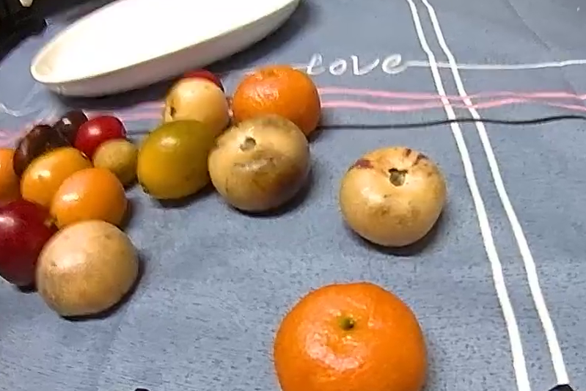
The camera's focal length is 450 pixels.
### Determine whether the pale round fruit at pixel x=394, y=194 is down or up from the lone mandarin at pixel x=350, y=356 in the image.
up

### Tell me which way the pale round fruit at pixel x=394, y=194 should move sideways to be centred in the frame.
left

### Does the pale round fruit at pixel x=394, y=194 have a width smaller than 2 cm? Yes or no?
No

